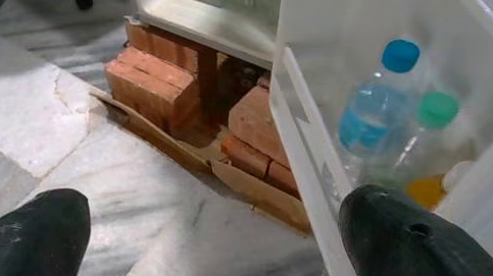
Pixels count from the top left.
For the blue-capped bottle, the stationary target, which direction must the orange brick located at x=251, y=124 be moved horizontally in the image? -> Right
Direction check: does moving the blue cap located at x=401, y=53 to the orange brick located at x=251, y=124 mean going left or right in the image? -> Left
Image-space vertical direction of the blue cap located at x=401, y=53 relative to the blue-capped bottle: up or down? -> Up
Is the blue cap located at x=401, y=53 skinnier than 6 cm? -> Yes
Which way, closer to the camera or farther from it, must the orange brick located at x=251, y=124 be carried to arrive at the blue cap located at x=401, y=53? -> Closer
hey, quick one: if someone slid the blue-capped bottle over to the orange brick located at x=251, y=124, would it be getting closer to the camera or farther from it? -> Farther
